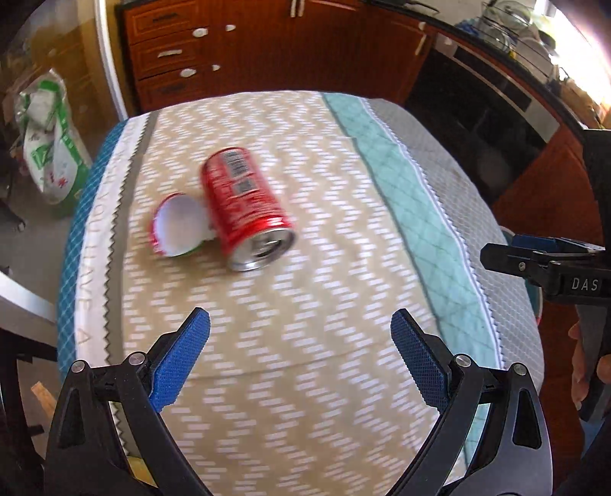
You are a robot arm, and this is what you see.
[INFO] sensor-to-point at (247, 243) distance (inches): 6.1
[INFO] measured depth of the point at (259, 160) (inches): 9.9
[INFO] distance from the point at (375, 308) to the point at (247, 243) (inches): 4.7
